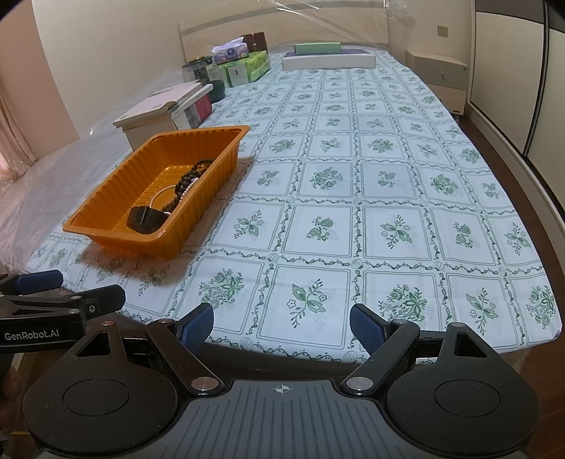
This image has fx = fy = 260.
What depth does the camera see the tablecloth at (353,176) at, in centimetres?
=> 36.5 cm
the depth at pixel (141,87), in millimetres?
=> 1348 mm
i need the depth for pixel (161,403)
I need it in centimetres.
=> 4.6 cm
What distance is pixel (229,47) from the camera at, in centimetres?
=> 79.2 cm
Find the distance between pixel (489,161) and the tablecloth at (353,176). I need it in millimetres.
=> 1440 mm
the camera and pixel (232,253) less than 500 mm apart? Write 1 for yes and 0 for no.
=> 1
